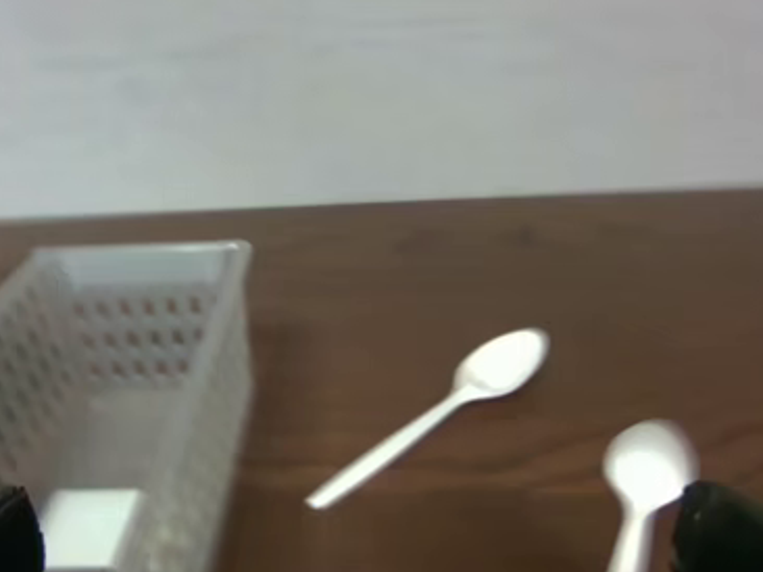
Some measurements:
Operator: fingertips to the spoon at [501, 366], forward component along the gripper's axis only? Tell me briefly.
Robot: Estimated 26.7cm.
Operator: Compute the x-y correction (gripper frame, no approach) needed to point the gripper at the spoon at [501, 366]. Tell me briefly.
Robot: It's 8.9cm to the right and 13.1cm down.
